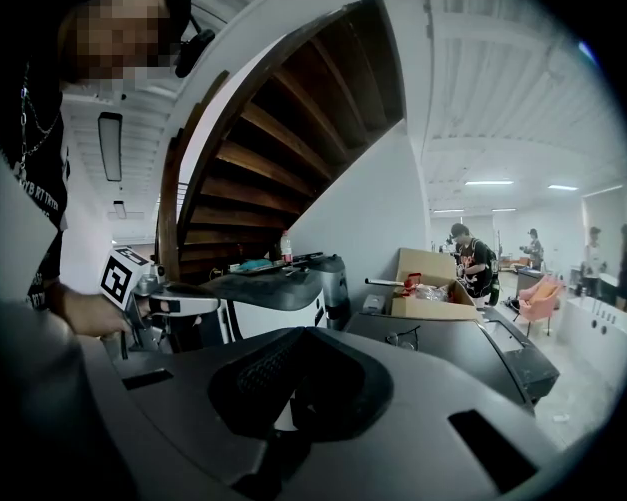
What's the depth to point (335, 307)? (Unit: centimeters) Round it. 123 cm
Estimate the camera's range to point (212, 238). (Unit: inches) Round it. 53 in
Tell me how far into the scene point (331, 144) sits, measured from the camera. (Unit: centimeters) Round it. 120 cm
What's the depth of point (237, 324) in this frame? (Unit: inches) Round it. 22 in
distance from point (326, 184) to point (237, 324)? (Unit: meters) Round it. 1.63 m
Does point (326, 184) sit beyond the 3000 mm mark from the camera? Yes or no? no
